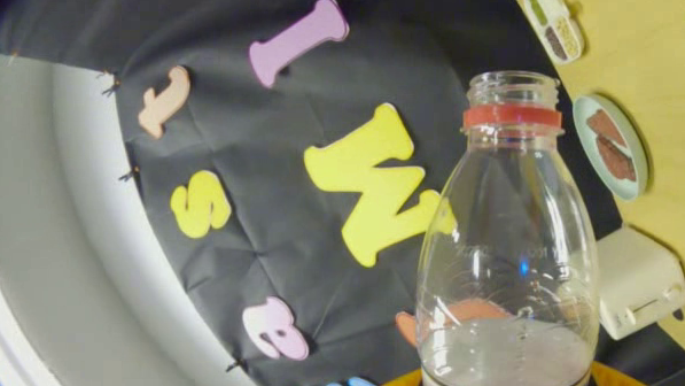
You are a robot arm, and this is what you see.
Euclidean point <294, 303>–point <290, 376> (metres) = 0.37
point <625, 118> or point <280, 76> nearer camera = point <625, 118>
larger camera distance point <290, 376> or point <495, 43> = point <290, 376>
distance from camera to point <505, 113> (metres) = 0.09
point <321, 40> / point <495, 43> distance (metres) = 0.43
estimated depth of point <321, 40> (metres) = 0.90
